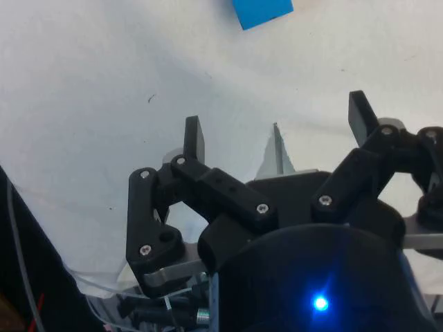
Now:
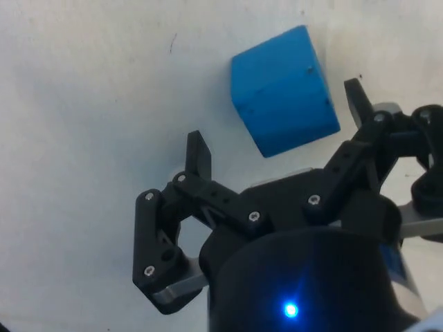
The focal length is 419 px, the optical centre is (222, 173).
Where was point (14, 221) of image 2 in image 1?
[50, 94]
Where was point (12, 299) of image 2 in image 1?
[34, 173]
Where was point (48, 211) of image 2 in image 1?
[78, 86]
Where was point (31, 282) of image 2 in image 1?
[53, 156]
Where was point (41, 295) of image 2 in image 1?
[59, 170]
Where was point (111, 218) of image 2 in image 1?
[125, 96]
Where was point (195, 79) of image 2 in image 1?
out of view
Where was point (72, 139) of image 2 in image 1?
[105, 21]
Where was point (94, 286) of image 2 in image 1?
[103, 162]
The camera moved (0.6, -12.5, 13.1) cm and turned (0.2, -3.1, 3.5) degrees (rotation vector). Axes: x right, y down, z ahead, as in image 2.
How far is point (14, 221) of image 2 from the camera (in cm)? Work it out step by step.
Match in image 1: (50, 94)
Lens distortion: small
Without the rotation = (50, 94) rotated by (-0.2, 3.1, -3.5) degrees = (72, 107)
Shift in y = 107 − 221 = -114 px
Pixels from centre = 107 − 173 = -66 px
Depth = (focal length × move down − pixels from centre × move ahead) / shift = (419 × (-12.5) − (-66) × 13.1) / (-114) = (-5237.5 − (-864.6)) / (-114) = -4372.9 / (-114) = 38.4 cm
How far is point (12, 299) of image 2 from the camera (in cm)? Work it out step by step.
Match in image 1: (34, 173)
Lens distortion: small
Without the rotation = (34, 173) rotated by (-0.2, 3.1, -3.5) degrees = (61, 185)
Shift in y = 185 − 299 = -114 px
Pixels from centre = 185 − 173 = 12 px
Depth = (focal length × move down − pixels from centre × move ahead) / shift = (419 × (-12.5) − 12 × 13.1) / (-114) = (-5237.5 − 157.2) / (-114) = -5394.7 / (-114) = 47.3 cm
